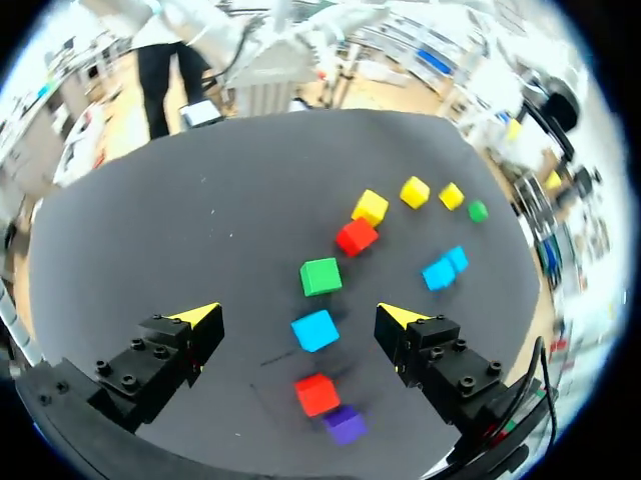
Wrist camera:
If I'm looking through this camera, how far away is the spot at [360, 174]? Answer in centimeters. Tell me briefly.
29.2cm.

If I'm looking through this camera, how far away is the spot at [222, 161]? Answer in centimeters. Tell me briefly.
25.6cm.

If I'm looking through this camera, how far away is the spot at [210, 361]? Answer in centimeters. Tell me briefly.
15.8cm.

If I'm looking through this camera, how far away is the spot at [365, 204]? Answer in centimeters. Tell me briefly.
23.6cm.

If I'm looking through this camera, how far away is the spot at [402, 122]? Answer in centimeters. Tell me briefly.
39.6cm.

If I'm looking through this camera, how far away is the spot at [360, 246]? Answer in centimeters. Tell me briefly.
21.2cm.

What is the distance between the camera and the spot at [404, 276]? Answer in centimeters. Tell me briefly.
23.6cm, roughly.

